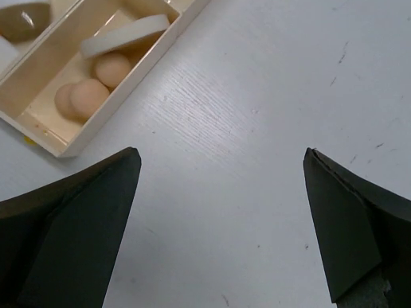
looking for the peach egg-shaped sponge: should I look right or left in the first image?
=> left
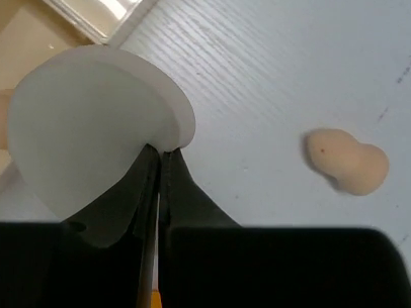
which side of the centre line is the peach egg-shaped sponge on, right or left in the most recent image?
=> right
